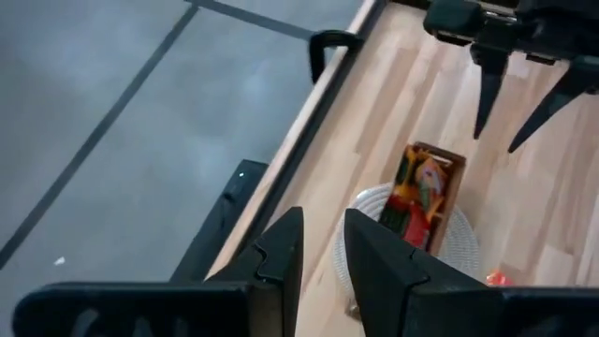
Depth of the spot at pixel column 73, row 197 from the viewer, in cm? Depth: 148.4 centimeters.
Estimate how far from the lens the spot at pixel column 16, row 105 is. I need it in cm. 173.9 centimeters.
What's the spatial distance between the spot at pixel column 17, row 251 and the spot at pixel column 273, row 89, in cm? About 145.0 centimeters, straight-line.
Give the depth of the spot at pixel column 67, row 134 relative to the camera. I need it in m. Depth: 1.623 meters.
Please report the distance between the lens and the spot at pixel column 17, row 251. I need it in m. Estimated at 1.421 meters.
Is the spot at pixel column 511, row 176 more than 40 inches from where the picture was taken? no
